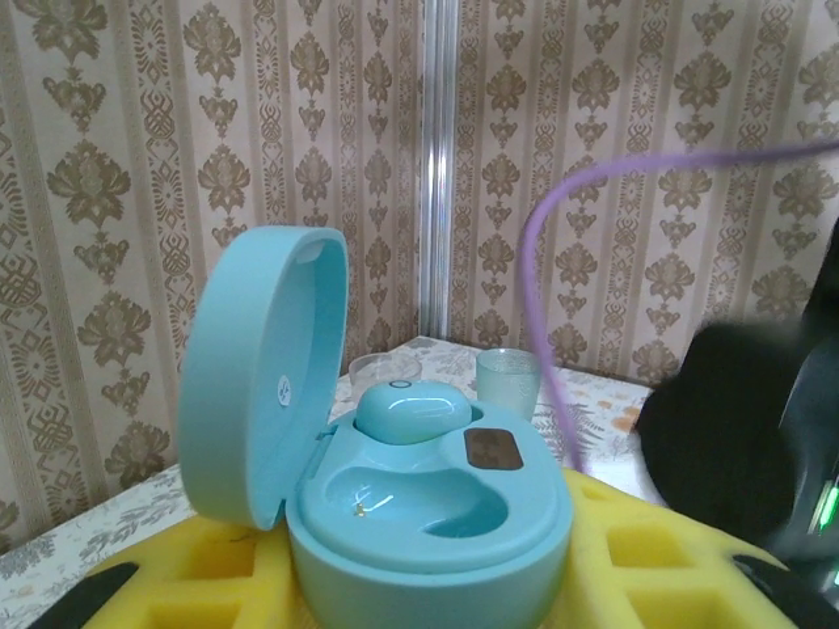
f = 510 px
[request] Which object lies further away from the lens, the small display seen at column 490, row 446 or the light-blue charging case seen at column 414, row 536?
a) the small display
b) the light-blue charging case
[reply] a
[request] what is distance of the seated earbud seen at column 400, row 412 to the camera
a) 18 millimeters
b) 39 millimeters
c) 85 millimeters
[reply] c
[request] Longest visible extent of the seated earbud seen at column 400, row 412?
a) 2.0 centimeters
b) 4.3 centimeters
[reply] a
